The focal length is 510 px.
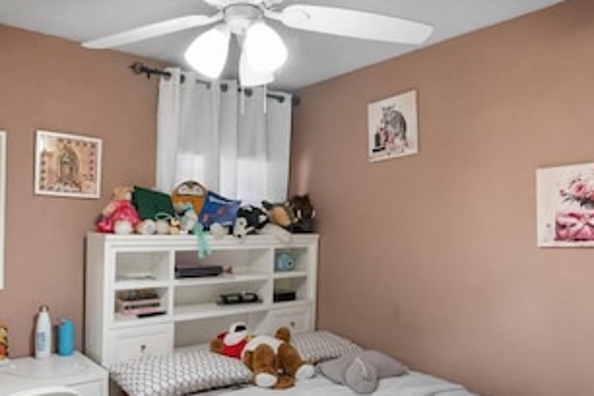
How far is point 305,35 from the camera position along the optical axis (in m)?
2.79

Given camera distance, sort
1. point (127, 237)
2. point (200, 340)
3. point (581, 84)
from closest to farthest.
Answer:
point (581, 84) < point (127, 237) < point (200, 340)

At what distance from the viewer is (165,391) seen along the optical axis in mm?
2278

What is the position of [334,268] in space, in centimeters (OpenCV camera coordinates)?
(25, 49, 345)

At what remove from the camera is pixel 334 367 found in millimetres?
2643

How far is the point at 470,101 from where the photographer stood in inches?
106

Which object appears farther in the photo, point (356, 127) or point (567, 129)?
point (356, 127)

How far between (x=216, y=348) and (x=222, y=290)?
1.96 feet

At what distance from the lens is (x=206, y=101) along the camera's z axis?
11.1ft

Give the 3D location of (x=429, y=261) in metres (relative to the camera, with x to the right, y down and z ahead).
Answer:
(0.74, 0.36, 2.85)

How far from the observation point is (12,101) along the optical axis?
2674mm

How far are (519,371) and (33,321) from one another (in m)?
2.50

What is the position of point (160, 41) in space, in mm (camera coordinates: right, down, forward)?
(-758, -852, 2879)

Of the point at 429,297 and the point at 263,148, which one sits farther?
the point at 263,148

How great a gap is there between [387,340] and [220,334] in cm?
101

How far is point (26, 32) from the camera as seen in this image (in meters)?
2.73

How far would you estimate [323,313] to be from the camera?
11.5 feet

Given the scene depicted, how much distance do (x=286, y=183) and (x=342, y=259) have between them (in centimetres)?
72

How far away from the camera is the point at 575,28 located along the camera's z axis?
2.31 metres

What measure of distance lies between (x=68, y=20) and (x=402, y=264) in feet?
7.24

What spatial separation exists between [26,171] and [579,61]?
2737mm

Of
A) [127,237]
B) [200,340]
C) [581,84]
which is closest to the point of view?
[581,84]

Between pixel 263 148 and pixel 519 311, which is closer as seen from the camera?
pixel 519 311
